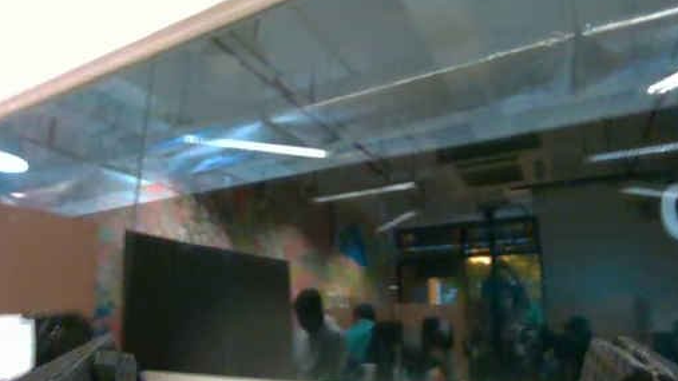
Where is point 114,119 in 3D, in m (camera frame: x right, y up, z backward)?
(-0.540, 0.170, -1.039)

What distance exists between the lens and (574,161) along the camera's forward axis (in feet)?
2.440

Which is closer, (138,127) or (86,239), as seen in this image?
(138,127)

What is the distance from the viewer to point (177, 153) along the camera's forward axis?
110.3cm

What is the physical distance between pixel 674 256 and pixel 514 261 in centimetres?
23.2

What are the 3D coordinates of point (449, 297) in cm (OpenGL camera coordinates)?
(20.3, -19.7, -79.1)

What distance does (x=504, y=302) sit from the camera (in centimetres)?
75.0

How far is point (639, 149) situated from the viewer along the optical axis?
2.322ft

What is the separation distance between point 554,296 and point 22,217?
1.299 metres

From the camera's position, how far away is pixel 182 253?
1.075m

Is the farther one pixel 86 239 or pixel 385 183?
pixel 86 239

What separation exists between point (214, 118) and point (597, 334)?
85.9 centimetres

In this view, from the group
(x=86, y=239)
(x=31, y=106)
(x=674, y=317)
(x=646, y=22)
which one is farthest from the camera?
(x=86, y=239)

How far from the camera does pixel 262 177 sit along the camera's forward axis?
994 millimetres

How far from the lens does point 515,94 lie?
0.784 metres

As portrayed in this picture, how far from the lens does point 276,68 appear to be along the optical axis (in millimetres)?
872

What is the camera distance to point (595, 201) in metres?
0.719

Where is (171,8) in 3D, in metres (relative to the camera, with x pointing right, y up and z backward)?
(-0.259, 0.282, -0.677)

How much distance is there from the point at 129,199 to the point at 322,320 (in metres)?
0.651

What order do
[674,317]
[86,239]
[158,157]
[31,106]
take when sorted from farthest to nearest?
[86,239] → [158,157] → [31,106] → [674,317]

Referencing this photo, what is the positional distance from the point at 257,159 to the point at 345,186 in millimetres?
232

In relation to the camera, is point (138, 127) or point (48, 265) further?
point (48, 265)

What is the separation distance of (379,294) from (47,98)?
73.4cm
